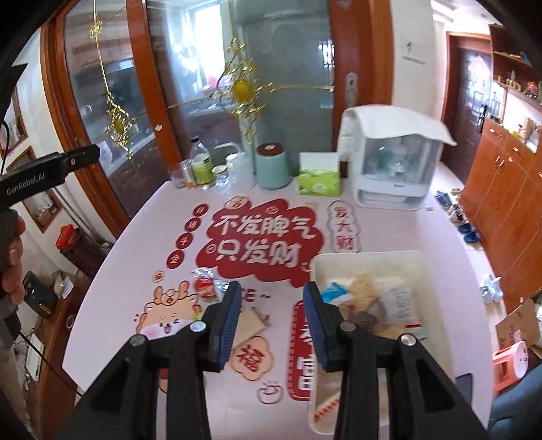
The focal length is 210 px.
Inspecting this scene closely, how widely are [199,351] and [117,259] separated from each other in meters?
0.67

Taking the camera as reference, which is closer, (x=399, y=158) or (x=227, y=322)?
(x=227, y=322)

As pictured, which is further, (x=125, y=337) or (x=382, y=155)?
(x=382, y=155)

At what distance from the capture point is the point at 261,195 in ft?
2.21

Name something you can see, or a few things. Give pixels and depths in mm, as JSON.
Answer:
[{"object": "mint canister", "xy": [271, 166], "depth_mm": 621}, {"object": "green tissue box", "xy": [318, 179], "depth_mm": 605}, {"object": "white covered appliance", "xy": [393, 162], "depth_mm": 468}, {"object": "red packet", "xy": [205, 286], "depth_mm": 417}, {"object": "white bin", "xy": [369, 261], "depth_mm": 377}]

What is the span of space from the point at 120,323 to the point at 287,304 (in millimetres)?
424

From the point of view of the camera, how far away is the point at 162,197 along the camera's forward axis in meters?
0.74

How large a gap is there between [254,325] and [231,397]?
0.15m

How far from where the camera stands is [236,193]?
69.2 centimetres

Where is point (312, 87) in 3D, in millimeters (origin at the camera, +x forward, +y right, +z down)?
(523, 128, -455)

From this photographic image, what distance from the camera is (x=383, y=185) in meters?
0.49

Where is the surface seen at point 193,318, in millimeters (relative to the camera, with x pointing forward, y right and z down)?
(395, -168, 184)

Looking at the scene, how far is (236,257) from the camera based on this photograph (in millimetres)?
502

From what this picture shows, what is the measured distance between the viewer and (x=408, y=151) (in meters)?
0.43

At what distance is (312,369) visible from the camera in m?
0.31

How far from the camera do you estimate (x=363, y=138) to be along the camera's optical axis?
0.43m

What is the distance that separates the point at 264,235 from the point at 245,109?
430 millimetres

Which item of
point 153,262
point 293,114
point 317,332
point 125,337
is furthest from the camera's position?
point 293,114
